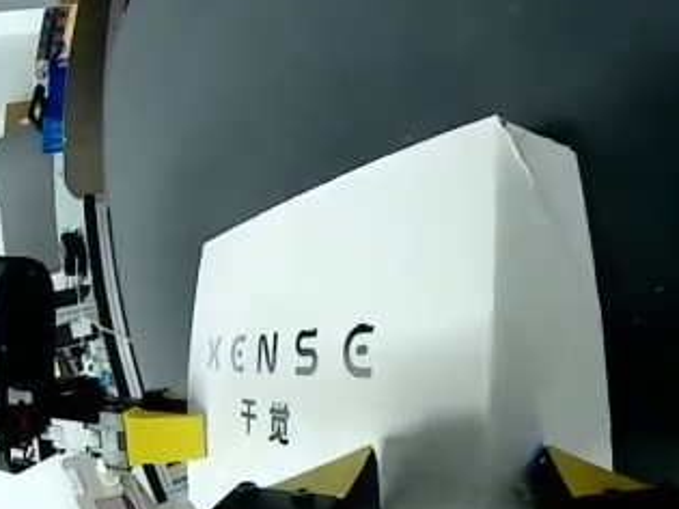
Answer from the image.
**Question:** Let me know the depth of the spot at (x=279, y=171).
**Answer:** 25.7 centimetres

**Question:** Would the box located at (x=412, y=339) be more than 20 centimetres from the camera in this shot? Write 1 for yes and 0 for no.
**Answer:** 0

**Question:** the depth at the spot at (x=565, y=322)?
**Answer:** 11.0 centimetres

